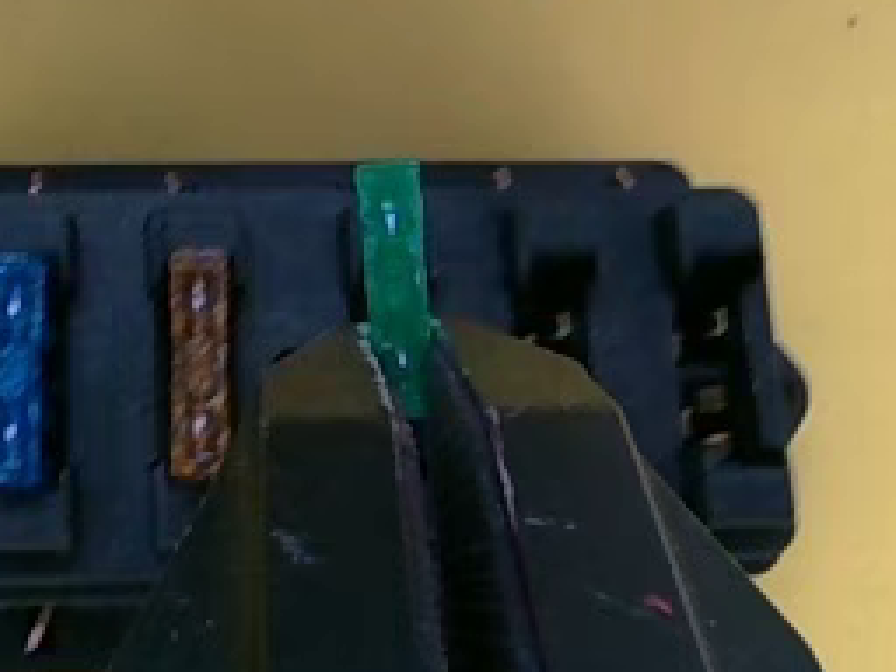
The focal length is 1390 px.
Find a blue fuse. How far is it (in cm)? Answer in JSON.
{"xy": [19, 281], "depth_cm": 12.0}
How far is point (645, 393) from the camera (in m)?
0.127
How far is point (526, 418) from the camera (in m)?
0.076
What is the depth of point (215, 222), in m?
0.124
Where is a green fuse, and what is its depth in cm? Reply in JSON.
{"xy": [400, 327], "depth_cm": 10.1}
